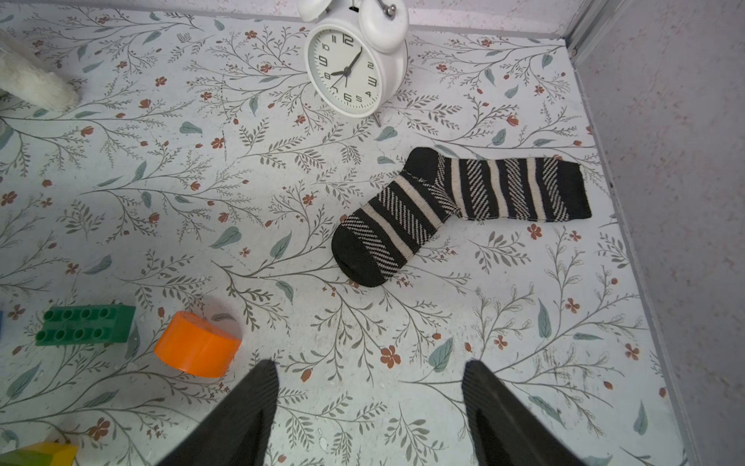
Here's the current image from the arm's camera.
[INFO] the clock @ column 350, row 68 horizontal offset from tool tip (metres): left: 0.024
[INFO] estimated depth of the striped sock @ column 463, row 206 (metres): 0.303
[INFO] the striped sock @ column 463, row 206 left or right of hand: right
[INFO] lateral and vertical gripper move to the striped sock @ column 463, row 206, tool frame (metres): right: 0.107, down: 0.026
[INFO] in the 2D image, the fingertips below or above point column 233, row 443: above
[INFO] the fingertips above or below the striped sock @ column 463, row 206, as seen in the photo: below
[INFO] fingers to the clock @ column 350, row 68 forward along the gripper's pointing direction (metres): 0.273
